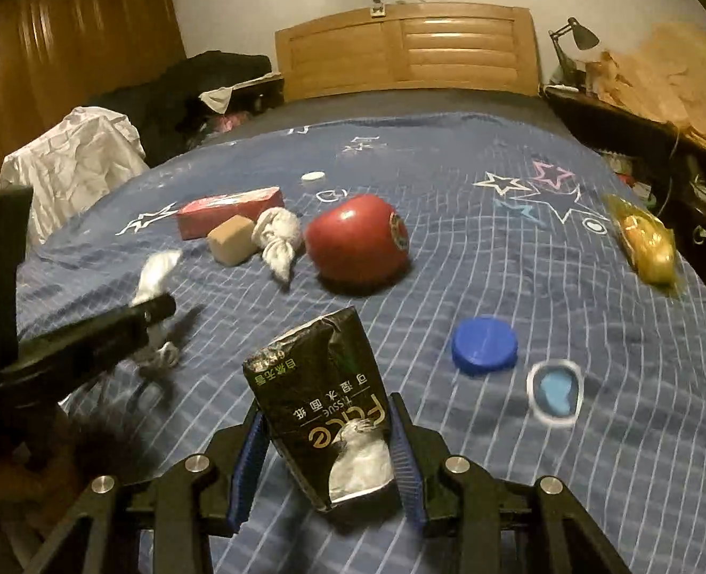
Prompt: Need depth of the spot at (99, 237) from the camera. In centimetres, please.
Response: Around 51 cm

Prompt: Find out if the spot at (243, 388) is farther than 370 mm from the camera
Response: No

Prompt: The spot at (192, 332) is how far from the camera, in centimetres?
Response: Around 24 cm

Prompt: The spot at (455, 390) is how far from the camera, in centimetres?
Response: Around 16 cm

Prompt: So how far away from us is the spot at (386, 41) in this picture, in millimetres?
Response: Around 1451 mm

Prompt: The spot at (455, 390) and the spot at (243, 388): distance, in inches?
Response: Around 5 in

